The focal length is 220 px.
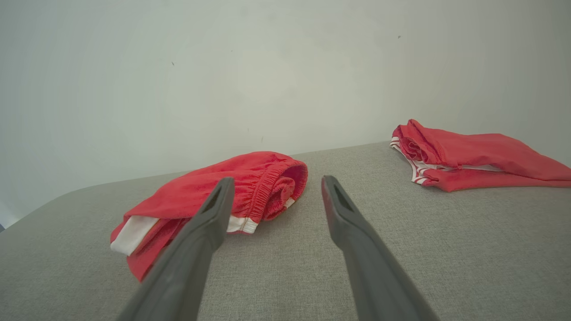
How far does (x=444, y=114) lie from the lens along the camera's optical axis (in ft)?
1.893

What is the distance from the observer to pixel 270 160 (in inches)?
11.78

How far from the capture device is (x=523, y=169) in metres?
0.271

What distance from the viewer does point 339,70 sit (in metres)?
0.549

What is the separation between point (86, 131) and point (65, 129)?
0.077 metres

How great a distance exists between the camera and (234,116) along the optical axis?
61.9 centimetres

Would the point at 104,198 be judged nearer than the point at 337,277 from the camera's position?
No

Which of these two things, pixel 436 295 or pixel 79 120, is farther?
pixel 79 120

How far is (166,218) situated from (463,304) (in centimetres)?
26.9

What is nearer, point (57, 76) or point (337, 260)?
point (337, 260)

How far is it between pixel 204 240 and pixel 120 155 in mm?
814

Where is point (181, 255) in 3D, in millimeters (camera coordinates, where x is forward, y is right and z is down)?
(66, -32, 25)

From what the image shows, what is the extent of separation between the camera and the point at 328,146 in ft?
2.095

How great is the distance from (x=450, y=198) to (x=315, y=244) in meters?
0.180

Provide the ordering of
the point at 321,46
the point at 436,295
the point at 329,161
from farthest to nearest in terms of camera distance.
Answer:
the point at 321,46
the point at 329,161
the point at 436,295

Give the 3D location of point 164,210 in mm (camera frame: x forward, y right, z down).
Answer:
(210, -118, 34)

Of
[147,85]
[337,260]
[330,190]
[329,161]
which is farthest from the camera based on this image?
[147,85]

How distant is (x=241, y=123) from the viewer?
2.053 ft

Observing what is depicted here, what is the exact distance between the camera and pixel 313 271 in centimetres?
21.4

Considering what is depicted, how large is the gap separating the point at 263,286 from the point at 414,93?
0.591 metres

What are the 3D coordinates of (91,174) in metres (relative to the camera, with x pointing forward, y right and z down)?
(0.747, -0.684, -0.002)

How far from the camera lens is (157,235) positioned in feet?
0.718

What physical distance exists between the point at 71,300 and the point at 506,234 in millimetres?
473
